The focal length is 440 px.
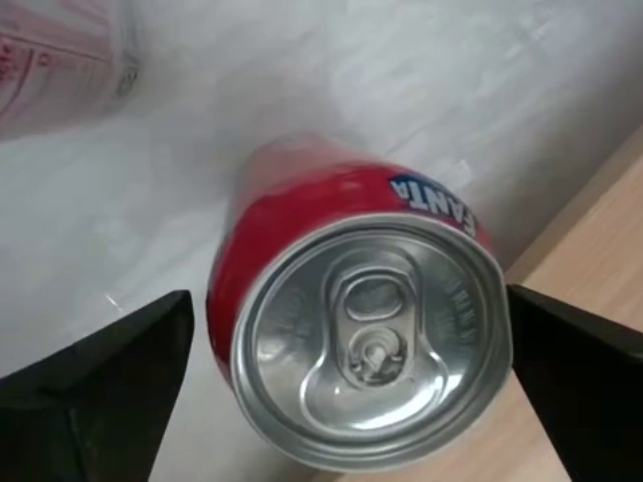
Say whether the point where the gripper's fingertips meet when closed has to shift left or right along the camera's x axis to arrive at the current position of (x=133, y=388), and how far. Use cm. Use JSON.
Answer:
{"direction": "left", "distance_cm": 3.8}

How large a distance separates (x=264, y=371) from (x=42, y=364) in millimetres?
39

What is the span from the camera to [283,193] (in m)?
0.094

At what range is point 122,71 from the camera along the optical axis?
0.139m

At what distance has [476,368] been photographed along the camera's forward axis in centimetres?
9.5

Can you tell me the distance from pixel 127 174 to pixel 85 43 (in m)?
0.085

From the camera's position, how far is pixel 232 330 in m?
0.083

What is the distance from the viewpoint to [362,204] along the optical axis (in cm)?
8.4

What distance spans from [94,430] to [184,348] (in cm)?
3.7

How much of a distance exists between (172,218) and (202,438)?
0.388ft

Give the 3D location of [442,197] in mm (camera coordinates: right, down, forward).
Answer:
(25, -9, 91)

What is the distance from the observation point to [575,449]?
8.4 cm

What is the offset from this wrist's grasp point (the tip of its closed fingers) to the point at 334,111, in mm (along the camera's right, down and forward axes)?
(1, -74, 81)

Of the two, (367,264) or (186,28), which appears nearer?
(367,264)

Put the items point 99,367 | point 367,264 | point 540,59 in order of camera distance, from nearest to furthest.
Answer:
point 99,367 < point 367,264 < point 540,59

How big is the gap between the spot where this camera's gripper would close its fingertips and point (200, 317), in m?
0.116

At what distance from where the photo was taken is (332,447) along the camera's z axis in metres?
0.093

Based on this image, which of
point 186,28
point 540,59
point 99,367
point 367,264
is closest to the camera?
point 99,367

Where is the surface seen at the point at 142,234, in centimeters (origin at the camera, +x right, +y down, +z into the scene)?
(-7.9, -0.3, 18.9)

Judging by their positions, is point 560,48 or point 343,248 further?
point 560,48

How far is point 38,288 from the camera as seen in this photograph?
0.616 feet

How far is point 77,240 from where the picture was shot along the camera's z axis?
18.5 cm

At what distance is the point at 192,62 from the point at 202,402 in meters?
0.161

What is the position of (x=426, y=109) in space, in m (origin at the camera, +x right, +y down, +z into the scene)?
(0.046, -0.059, 0.198)

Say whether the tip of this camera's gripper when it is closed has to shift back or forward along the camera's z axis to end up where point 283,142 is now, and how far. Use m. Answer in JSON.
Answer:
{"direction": "forward", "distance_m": 0.073}

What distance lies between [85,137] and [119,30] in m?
0.058

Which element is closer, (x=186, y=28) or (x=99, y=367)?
(x=99, y=367)
